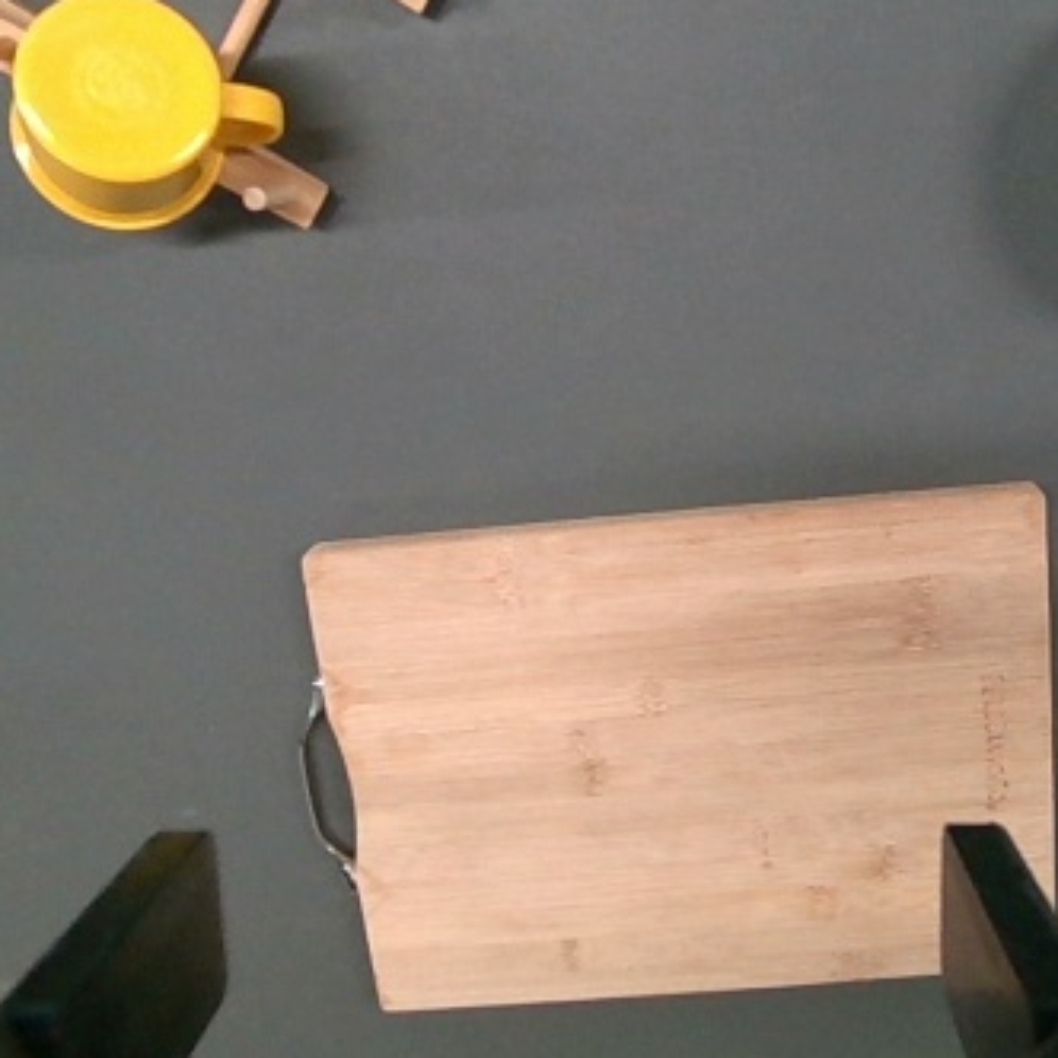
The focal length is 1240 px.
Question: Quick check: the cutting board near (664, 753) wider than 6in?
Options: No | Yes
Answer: Yes

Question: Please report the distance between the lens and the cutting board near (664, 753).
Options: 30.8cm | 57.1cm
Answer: 57.1cm

